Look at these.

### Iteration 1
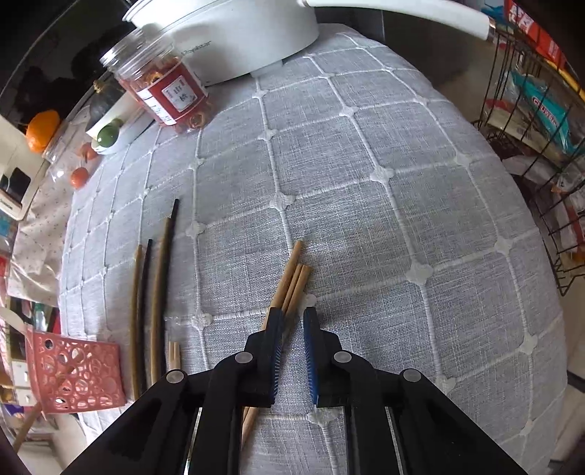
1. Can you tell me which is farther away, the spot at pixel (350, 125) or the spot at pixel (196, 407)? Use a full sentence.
Comparing how far the spot at pixel (350, 125) and the spot at pixel (196, 407) are from the camera, the farther is the spot at pixel (350, 125).
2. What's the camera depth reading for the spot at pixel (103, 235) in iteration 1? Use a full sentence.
Measured from the camera, the spot at pixel (103, 235) in iteration 1 is 0.201 m away.

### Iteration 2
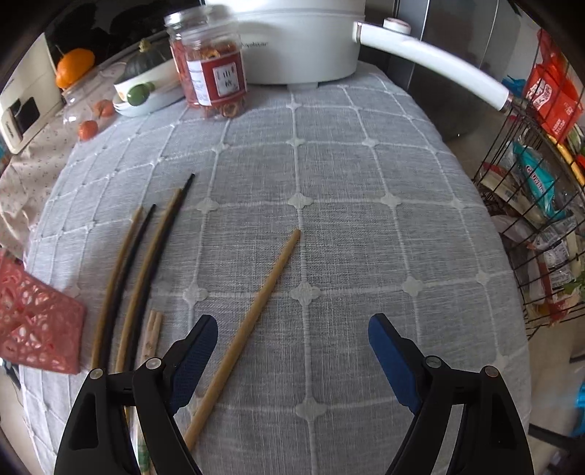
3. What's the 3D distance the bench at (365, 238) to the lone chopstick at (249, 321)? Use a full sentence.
The bench at (365, 238) and the lone chopstick at (249, 321) sit about 0.093 m from each other.
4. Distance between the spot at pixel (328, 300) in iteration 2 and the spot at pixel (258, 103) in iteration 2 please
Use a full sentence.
The Euclidean distance from the spot at pixel (328, 300) in iteration 2 to the spot at pixel (258, 103) in iteration 2 measures 0.232 m.
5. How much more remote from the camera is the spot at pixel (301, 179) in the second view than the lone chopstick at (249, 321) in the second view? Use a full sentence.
Compared with the lone chopstick at (249, 321) in the second view, the spot at pixel (301, 179) in the second view is farther from the lens by 0.044 m.
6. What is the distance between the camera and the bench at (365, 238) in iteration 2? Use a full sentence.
The bench at (365, 238) in iteration 2 appears at a camera distance of 0.148 m.
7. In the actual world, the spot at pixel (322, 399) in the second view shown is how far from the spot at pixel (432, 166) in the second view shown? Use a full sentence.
The real-world distance between the spot at pixel (322, 399) in the second view shown and the spot at pixel (432, 166) in the second view shown is approximately 0.216 m.
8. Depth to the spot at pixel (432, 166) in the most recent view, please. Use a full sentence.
The distance between the lens and the spot at pixel (432, 166) in the most recent view is 0.176 m.
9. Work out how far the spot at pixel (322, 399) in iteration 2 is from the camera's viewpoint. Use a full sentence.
Seen from the camera, the spot at pixel (322, 399) in iteration 2 lies at a depth of 0.108 m.
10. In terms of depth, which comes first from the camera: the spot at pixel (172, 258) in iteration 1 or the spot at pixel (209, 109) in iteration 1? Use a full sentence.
Of the spot at pixel (172, 258) in iteration 1 and the spot at pixel (209, 109) in iteration 1, nearest the camera position is the spot at pixel (172, 258) in iteration 1.
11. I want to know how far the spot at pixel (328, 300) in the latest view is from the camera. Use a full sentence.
The distance between the lens and the spot at pixel (328, 300) in the latest view is 0.132 m.
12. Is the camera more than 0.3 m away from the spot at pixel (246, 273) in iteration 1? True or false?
false
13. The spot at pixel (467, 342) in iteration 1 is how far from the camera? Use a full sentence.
From where the picture was taken, the spot at pixel (467, 342) in iteration 1 is about 0.095 m away.
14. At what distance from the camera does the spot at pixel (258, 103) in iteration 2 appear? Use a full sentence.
The distance from the camera to the spot at pixel (258, 103) in iteration 2 is 0.219 m.
